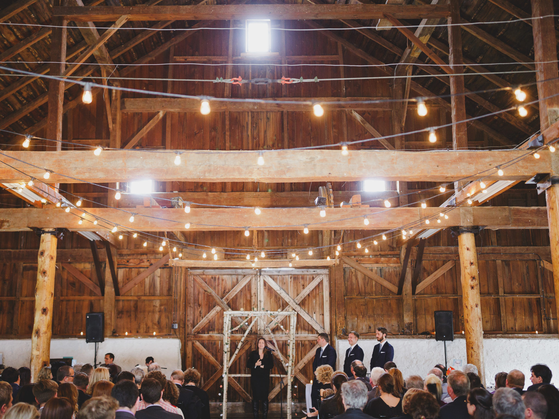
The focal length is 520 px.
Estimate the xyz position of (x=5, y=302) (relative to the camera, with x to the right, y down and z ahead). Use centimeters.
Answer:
(-696, 236, 1307)

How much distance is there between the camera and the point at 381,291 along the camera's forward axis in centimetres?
1339

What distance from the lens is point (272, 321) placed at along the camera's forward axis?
506 inches

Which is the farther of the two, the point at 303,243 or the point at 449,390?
the point at 303,243

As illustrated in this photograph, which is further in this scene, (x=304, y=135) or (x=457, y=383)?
(x=304, y=135)

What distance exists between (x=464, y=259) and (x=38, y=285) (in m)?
7.31

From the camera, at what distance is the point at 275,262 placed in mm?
12678

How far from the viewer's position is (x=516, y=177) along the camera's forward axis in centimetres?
698

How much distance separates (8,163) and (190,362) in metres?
7.65

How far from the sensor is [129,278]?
13237 millimetres

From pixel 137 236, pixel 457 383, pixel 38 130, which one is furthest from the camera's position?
pixel 38 130

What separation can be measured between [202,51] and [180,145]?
2556mm

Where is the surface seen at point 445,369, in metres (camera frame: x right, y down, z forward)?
(2.97, 2.88, 9.52)

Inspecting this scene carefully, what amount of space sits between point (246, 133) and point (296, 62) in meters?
2.25

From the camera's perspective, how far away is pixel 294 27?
13.4 metres

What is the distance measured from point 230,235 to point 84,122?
4649 mm

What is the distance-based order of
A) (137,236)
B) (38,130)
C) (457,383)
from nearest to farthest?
1. (457,383)
2. (137,236)
3. (38,130)

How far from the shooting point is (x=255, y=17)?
9.35m

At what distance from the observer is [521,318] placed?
13.3 metres

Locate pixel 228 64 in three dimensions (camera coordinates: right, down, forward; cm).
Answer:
(-113, -326, 1161)

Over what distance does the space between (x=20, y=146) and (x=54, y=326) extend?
179 inches

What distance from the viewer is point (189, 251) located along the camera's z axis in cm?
1329
